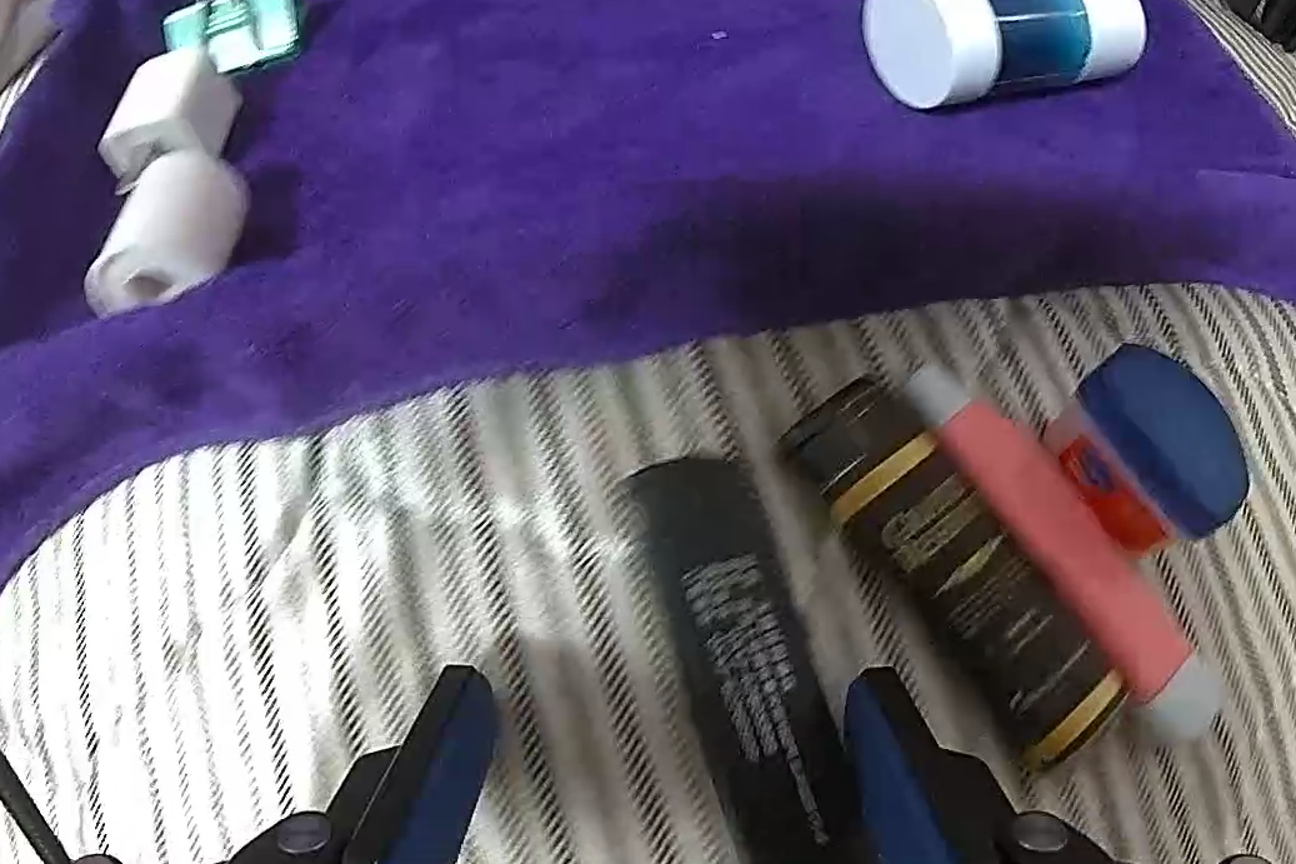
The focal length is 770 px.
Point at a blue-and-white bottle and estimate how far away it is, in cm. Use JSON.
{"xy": [1005, 33], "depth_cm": 14.3}
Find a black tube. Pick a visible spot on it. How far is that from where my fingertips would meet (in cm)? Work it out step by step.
Where the fingertips would meet: at (665, 687), depth ≈ 13.1 cm
Black tube: at (755, 695), depth ≈ 11.6 cm
Forward = object depth - fingertip depth = 11.6 - 13.1 = -1.5 cm
Right of the fingertips ≈ 1.4 cm
Down from the fingertips ≈ -0.3 cm
Straight-line distance = √(forward² + right² + down²) = √((-1.5)² + 1.4² + (-0.3)²) = 2.1 cm
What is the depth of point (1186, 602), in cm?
13.0
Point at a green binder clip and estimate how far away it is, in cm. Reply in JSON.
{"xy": [236, 14], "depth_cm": 16.5}
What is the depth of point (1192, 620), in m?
0.13
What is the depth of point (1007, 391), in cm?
14.6
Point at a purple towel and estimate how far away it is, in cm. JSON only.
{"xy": [555, 145], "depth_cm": 16.1}
